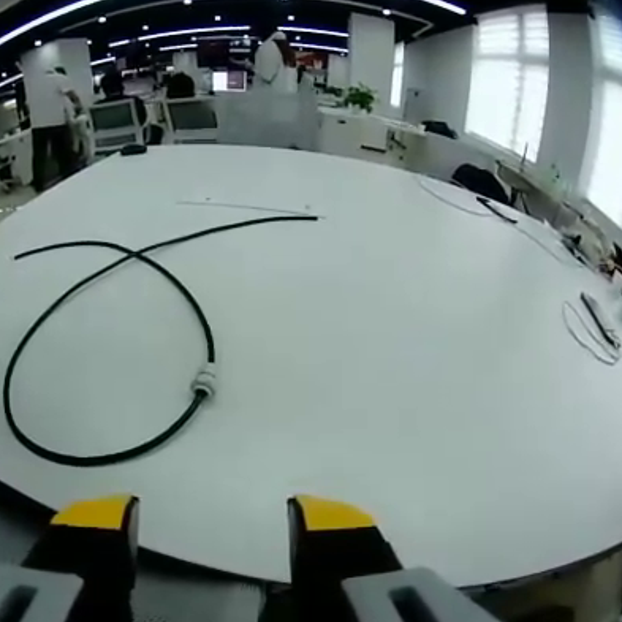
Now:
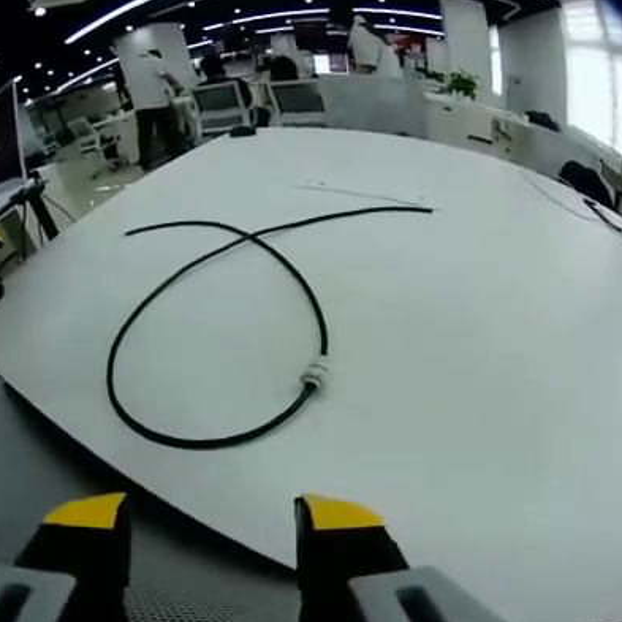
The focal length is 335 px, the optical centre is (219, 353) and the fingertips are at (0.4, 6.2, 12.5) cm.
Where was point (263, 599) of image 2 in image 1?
[189, 603]
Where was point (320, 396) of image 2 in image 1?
[211, 403]
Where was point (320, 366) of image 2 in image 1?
[208, 373]
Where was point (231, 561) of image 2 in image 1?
[149, 570]
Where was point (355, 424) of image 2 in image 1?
[249, 425]
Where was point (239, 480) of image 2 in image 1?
[142, 491]
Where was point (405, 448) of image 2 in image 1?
[303, 443]
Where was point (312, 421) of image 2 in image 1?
[206, 427]
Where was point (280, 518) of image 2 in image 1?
[189, 523]
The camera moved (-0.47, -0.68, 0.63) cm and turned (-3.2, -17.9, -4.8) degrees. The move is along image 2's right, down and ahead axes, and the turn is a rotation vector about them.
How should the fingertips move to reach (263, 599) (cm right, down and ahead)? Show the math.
Match in image 1: (189, 603)
Lens distortion: too large to triangulate
Estimated depth ≈ 17.0 cm
Right of the camera ≈ 2.8 cm
Down from the camera ≈ 15.6 cm
From the fingertips = (right, down, depth) − fingertips = (2.8, 15.6, 17.0) − (0.4, 6.2, 12.5) = (2.4, 9.4, 4.5) cm
Between the fingers? no
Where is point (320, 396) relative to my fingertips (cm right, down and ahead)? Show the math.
Match in image 1: (211, 403)
Lens distortion: small
Without the rotation = (211, 403) rotated by (3.2, 17.9, 4.8) degrees = (314, 389)
Shift in y = 389 − 396 = -7 px, too small to triangulate
Estimated depth ≈ 27.0 cm
Right of the camera ≈ 8.4 cm
Down from the camera ≈ 3.6 cm
From the fingertips = (right, down, depth) − fingertips = (8.4, 3.6, 27.0) − (0.4, 6.2, 12.5) = (8.0, -2.6, 14.5) cm
Between the fingers? no
